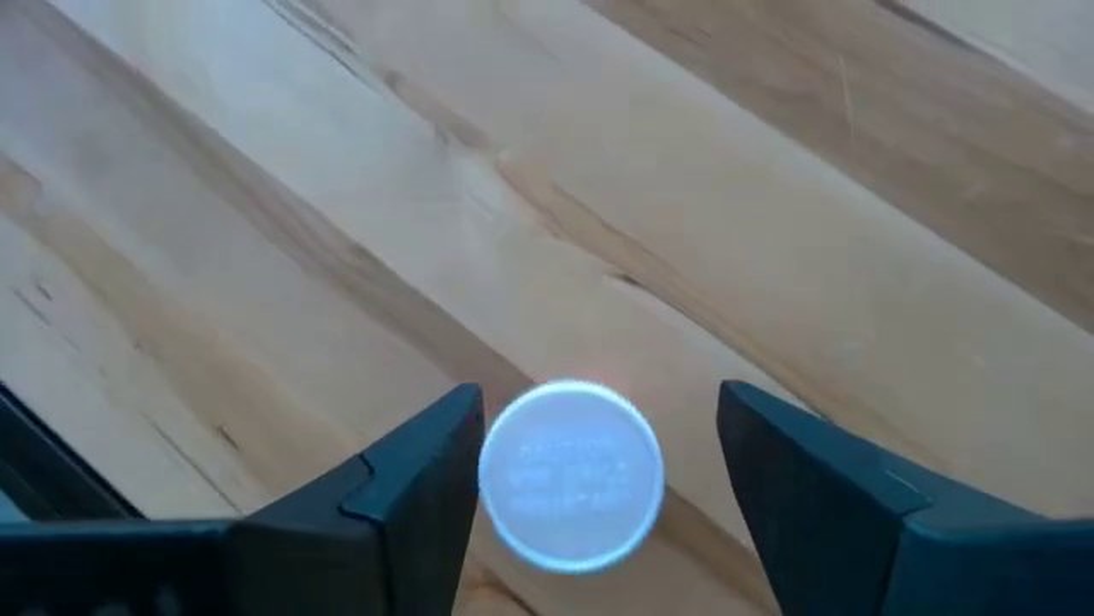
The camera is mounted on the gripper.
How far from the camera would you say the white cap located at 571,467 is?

The camera is 7.9cm from the white cap located at 571,467.

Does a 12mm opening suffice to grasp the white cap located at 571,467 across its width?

Nope.

